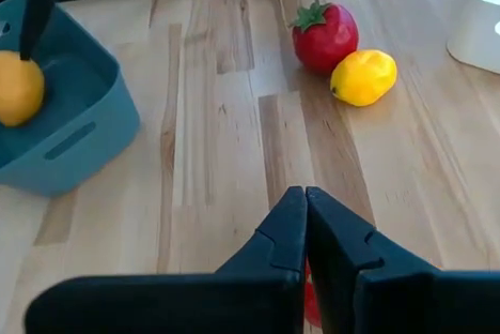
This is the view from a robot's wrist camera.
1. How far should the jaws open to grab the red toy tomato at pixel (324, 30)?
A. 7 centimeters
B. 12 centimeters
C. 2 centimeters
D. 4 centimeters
A
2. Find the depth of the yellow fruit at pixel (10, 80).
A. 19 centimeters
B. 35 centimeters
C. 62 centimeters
B
